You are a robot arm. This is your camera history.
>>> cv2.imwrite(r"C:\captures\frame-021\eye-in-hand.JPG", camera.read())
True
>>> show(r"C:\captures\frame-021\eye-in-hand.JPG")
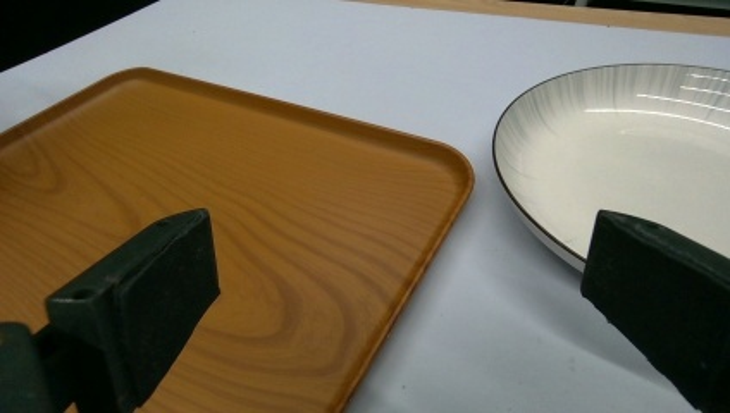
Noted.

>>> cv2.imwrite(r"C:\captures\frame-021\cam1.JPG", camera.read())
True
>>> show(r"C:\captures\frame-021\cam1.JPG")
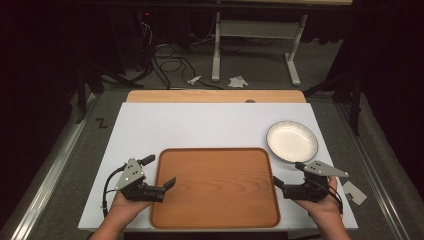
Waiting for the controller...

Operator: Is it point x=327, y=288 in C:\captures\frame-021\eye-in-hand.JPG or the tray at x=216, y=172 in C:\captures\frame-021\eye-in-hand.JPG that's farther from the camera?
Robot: the tray at x=216, y=172 in C:\captures\frame-021\eye-in-hand.JPG
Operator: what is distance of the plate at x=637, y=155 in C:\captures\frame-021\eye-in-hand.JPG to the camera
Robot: 220 millimeters
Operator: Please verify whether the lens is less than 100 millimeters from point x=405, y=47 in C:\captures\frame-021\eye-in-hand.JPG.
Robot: no
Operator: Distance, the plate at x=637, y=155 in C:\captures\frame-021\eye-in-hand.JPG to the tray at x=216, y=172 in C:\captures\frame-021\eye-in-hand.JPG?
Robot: 270 millimeters
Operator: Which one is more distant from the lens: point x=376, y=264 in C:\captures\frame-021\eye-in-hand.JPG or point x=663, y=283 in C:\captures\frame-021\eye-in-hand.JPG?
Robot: point x=376, y=264 in C:\captures\frame-021\eye-in-hand.JPG
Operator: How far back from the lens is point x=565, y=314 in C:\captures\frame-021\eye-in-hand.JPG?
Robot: 167 millimeters
